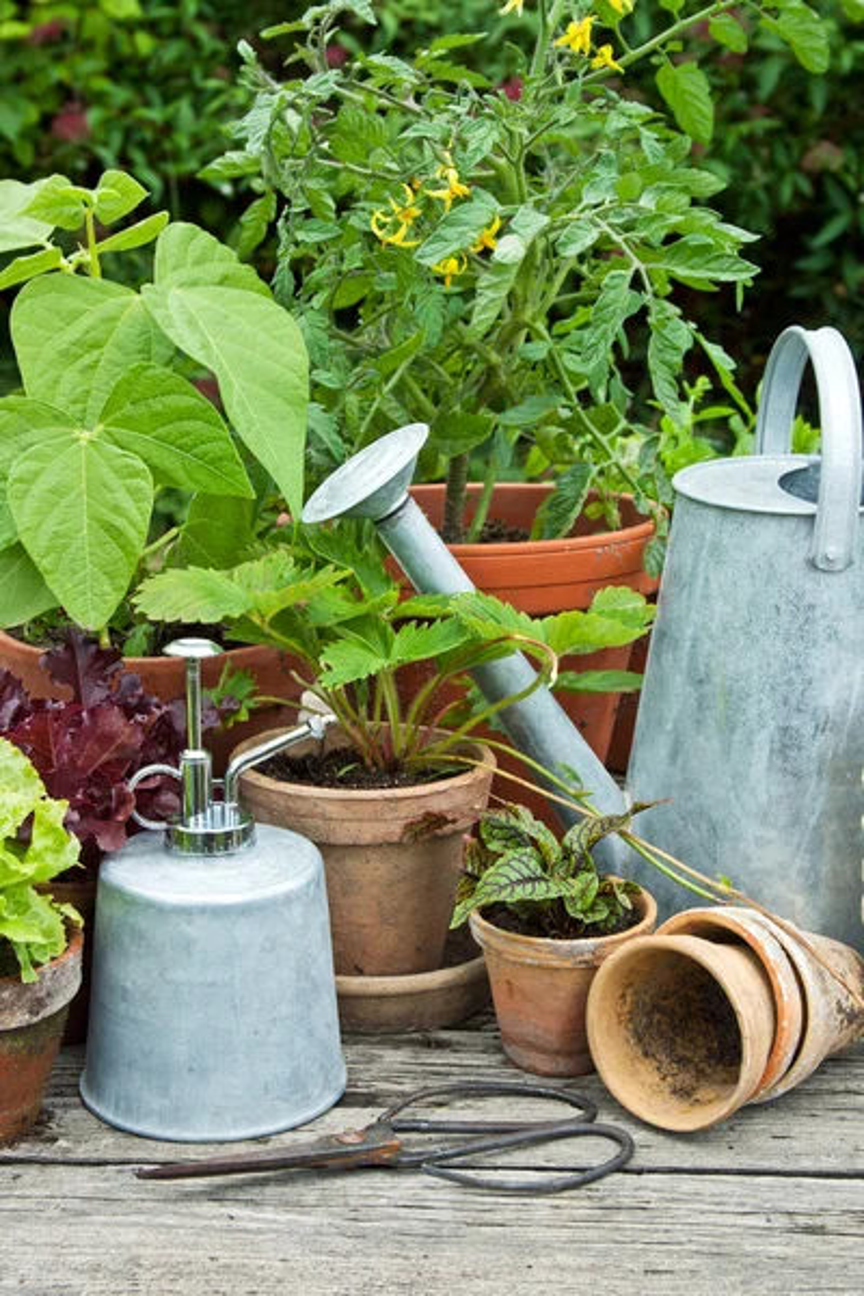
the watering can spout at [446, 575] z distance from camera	4 feet
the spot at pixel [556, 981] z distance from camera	4 feet
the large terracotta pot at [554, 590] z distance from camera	4 feet
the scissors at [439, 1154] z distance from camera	4 feet
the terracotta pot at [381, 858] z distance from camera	4 feet
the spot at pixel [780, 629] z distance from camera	4 feet
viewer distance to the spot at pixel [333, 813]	4 feet
